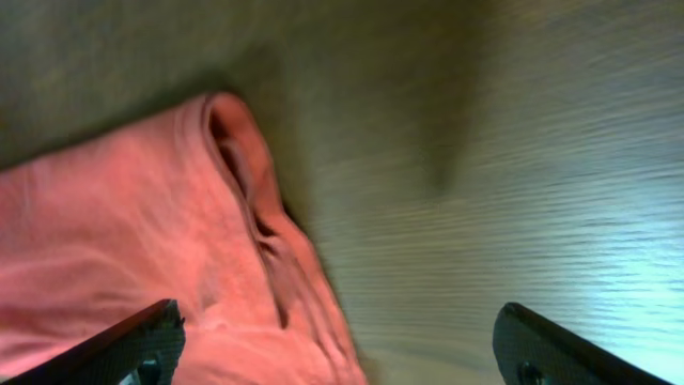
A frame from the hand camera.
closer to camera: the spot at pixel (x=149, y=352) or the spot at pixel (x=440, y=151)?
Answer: the spot at pixel (x=149, y=352)
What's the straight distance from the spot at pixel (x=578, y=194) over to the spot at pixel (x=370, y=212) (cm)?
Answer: 7.0 centimetres
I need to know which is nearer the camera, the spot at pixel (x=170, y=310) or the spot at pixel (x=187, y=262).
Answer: the spot at pixel (x=170, y=310)
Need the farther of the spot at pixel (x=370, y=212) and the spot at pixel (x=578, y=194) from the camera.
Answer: the spot at pixel (x=370, y=212)
